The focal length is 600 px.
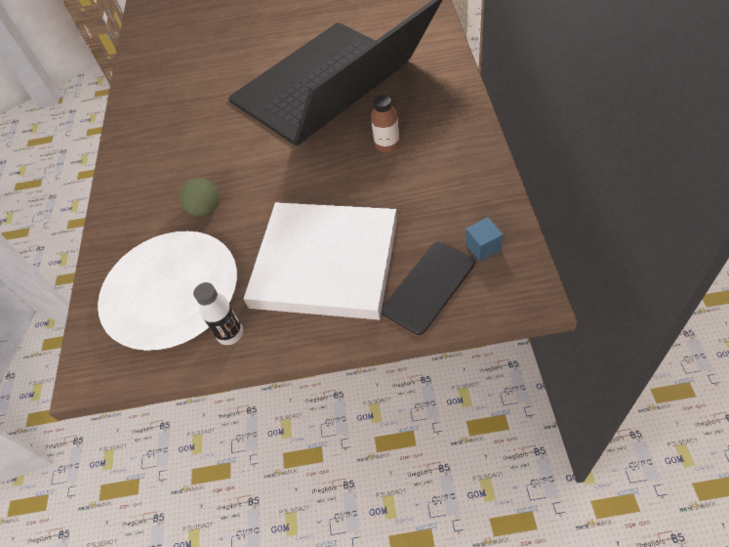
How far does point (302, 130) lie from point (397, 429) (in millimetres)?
996

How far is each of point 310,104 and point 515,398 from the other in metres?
1.134

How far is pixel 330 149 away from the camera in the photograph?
1.126 meters

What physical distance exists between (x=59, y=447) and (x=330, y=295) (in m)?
1.378

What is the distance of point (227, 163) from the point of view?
1137mm

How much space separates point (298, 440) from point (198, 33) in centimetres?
112.7

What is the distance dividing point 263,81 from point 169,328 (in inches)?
23.06

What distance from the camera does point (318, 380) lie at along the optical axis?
1.863 metres

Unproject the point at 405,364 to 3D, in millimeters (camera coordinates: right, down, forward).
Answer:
(127, 284, 1858)

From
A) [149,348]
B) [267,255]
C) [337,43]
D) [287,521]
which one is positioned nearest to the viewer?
[149,348]

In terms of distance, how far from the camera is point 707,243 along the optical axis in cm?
76.7

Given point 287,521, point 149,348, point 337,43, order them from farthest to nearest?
point 287,521, point 337,43, point 149,348

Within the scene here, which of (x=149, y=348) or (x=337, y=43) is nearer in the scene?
(x=149, y=348)

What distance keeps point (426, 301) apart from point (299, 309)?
0.196m

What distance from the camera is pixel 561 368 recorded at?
1548 millimetres

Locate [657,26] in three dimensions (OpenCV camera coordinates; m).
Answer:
(0.392, -0.330, 0.792)

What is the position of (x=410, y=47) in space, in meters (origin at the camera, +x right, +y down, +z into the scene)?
(0.090, -0.442, 1.167)

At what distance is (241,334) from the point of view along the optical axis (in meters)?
0.916

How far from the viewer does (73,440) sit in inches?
72.84

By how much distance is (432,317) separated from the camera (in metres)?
0.886

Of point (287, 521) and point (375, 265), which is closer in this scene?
point (375, 265)

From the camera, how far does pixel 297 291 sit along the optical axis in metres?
0.917
